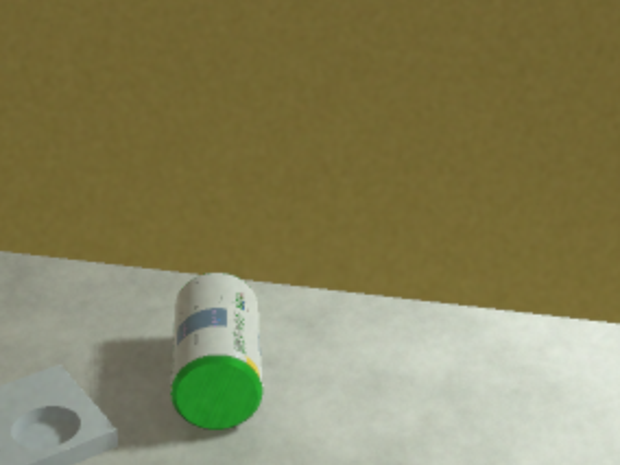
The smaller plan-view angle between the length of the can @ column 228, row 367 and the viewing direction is 4 deg.
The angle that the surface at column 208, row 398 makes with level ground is 90 deg.
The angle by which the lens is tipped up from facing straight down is 61 deg.
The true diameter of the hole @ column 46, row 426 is 0.05 m.
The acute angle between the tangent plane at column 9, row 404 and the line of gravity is 90 deg.
